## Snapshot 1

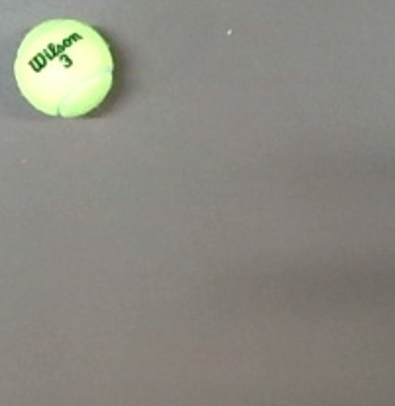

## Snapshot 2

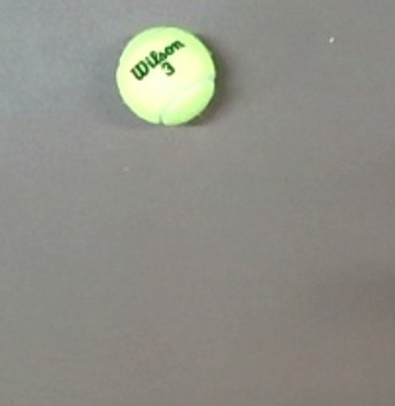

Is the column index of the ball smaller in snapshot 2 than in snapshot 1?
no
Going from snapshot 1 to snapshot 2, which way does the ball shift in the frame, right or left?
right
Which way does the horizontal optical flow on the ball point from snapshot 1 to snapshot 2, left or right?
right
